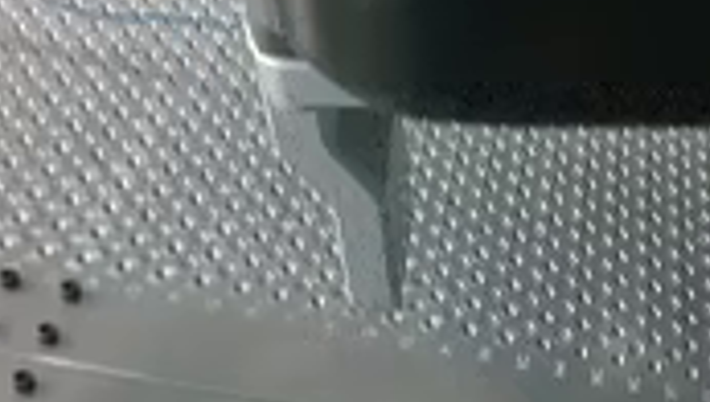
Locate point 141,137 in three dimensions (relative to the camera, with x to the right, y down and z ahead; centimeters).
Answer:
(-12.1, -3.6, 74.2)

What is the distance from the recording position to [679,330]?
662 mm

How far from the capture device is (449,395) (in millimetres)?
613

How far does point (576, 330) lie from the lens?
65.5cm

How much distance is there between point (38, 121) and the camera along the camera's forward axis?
0.743 meters

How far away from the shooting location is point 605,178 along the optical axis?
756mm

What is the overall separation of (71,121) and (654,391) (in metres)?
0.365

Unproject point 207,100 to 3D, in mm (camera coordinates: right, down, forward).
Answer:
(-88, -60, 772)

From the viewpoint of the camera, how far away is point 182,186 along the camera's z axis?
2.337 feet

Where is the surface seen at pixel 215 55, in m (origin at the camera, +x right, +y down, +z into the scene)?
(-0.087, -0.092, 0.809)

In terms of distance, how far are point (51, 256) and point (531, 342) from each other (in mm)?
249

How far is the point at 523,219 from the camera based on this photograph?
28.34 inches

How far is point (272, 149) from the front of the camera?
74.6 cm

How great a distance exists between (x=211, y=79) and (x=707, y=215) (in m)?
0.316

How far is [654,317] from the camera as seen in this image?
2.189 ft
